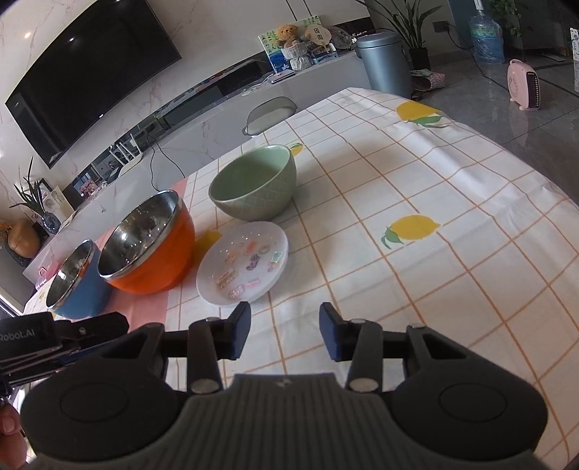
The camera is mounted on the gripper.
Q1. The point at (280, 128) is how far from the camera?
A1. 458 millimeters

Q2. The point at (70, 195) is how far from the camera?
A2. 1519 millimeters

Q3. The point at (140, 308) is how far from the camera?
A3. 278 millimeters

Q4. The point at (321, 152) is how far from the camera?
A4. 335 millimeters

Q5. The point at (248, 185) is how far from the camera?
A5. 305 millimeters

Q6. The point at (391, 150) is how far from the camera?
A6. 283 millimeters

